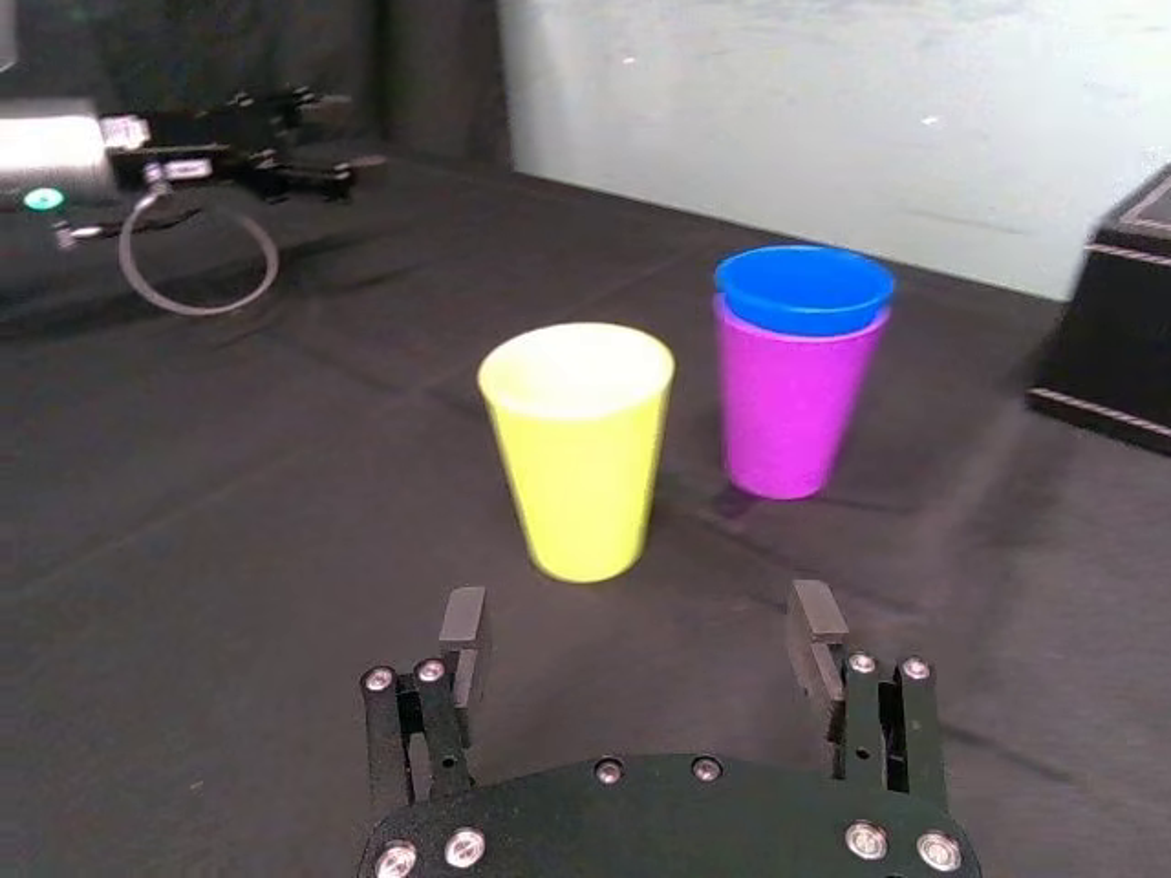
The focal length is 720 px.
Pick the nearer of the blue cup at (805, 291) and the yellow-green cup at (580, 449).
the yellow-green cup
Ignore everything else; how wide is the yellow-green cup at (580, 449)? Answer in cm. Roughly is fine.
about 6cm
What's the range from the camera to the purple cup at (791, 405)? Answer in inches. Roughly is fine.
about 11in
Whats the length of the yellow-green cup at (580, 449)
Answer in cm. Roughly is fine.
about 10cm
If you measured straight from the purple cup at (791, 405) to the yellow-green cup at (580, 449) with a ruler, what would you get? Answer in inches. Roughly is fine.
about 4in
